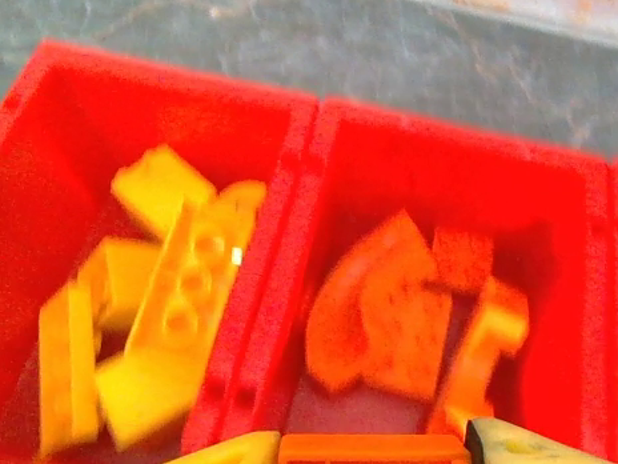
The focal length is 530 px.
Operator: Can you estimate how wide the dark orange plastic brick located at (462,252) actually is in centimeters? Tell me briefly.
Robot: Maybe 2.9 centimetres.
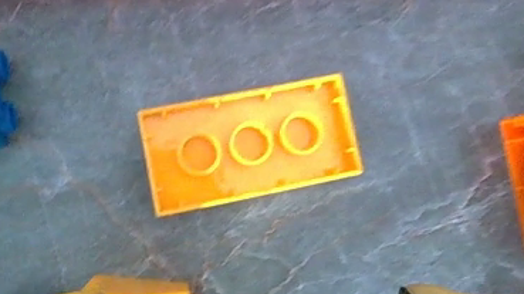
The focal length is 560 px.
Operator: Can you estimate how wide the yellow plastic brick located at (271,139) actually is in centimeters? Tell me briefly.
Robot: Maybe 3.2 centimetres.
